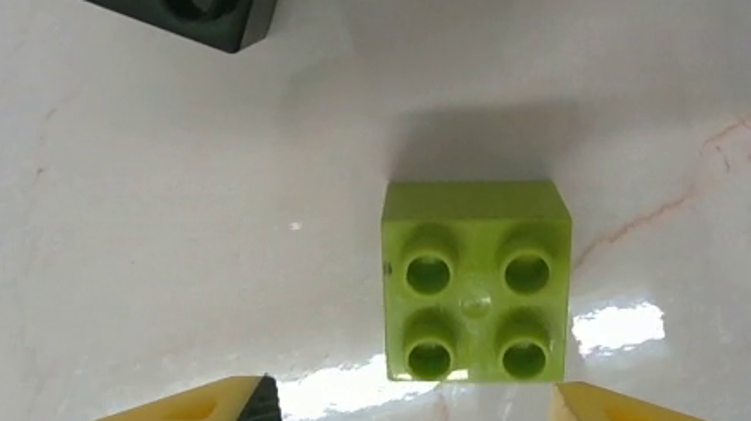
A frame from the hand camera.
Q: What lateral and vertical jog brings the TCP onto the line toward the square brick, in centimetres?
A: 1.1 centimeters to the right and 0.5 centimeters up
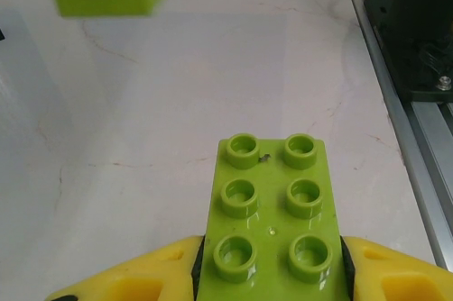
Q: What lateral and vertical jog brings the TCP onto the line toward the long lime green lego brick at (269, 226), in centimetres?
A: 0.2 centimeters to the left and 1.5 centimeters up
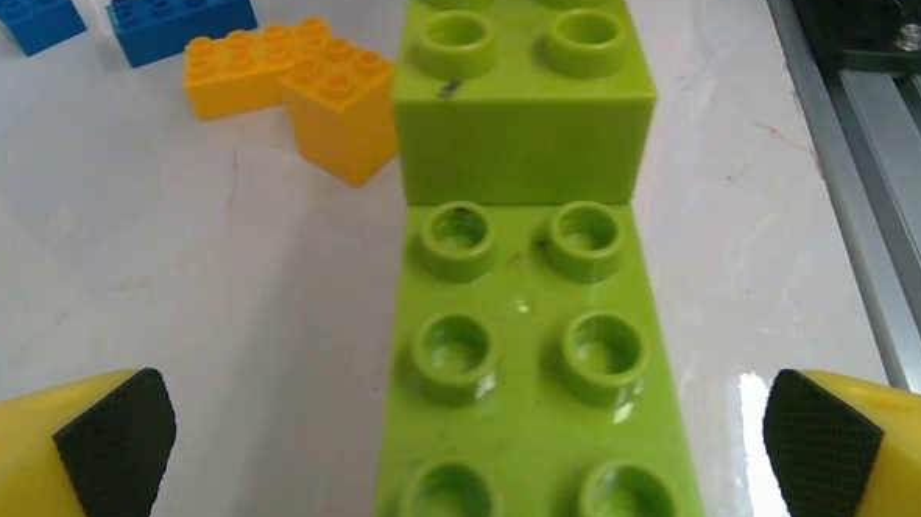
Q: What lateral and vertical jog brings the TCP onto the line toward the square brick at (522, 89), in centimetres?
A: 0.8 centimeters to the right and 4.5 centimeters up
